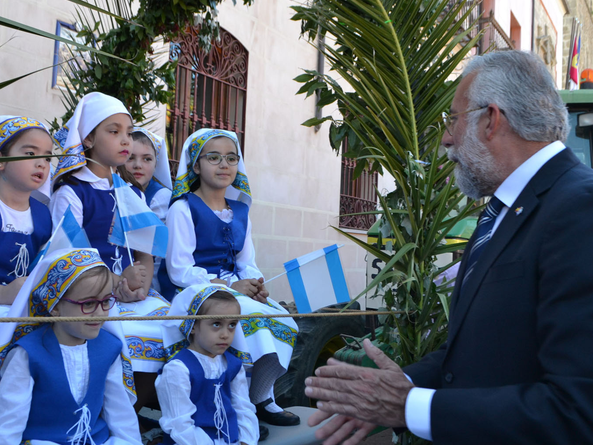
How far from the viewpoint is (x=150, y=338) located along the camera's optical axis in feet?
10.3

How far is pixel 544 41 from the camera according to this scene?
19.7 meters

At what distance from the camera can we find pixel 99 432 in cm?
269

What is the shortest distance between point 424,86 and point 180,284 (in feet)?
5.71

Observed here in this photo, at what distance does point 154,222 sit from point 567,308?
2380 mm

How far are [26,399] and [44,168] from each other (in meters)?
1.16

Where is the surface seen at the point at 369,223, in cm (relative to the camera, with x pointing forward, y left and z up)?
(1040, -115, -2)

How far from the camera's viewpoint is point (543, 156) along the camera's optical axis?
181 cm

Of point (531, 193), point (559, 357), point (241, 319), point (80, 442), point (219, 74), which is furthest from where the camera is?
point (219, 74)

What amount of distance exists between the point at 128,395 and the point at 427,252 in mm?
1589

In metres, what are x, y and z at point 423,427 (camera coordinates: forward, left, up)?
(1.59, -0.30, -0.49)

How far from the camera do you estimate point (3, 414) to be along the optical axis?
7.82 ft

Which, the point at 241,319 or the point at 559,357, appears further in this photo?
the point at 241,319

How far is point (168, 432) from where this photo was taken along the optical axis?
9.49 ft

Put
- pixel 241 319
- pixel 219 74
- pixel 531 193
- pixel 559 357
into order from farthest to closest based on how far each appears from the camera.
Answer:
pixel 219 74
pixel 241 319
pixel 531 193
pixel 559 357

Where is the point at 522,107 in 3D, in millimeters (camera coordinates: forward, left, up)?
(1850, -629, 321)

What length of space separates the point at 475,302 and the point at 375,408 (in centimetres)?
38

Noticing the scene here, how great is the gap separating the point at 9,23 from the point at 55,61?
4176 mm

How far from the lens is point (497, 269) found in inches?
66.7

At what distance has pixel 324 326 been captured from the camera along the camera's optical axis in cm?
480

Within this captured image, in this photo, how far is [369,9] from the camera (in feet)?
11.5

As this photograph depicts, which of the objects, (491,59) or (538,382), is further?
(491,59)

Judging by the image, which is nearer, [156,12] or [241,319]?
[241,319]
